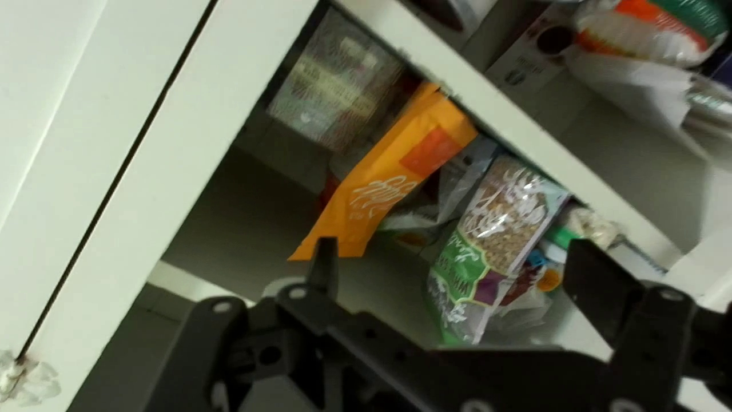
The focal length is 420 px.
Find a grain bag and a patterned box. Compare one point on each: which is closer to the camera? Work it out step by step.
Grain bag: at (491, 229), depth ≈ 38.3 cm
Patterned box: at (337, 80), depth ≈ 32.8 cm
Compare the depths: 32.8 < 38.3
Answer: patterned box
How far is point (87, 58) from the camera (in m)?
0.23
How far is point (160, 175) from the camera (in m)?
0.27
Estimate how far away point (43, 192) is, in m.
0.26
